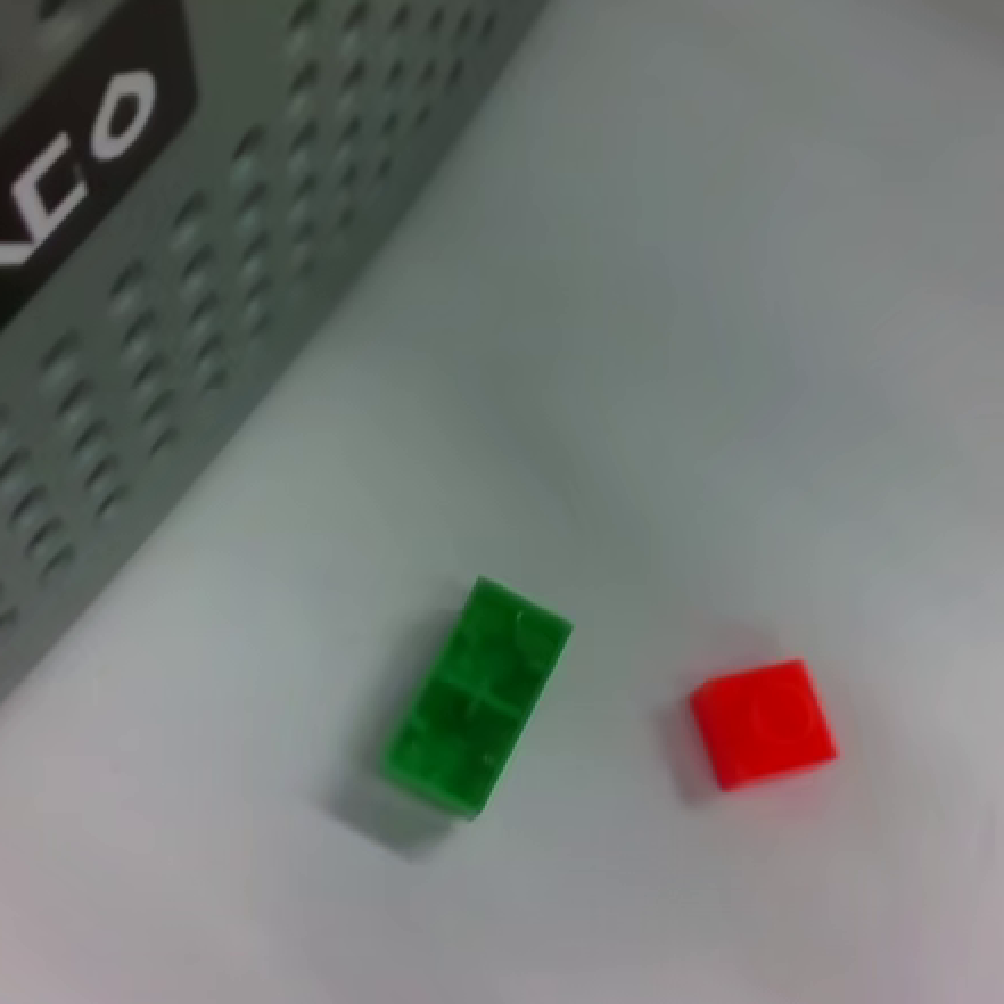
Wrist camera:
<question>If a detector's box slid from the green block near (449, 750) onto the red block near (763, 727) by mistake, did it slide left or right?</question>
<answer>right</answer>
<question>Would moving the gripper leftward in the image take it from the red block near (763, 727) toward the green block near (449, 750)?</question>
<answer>yes</answer>
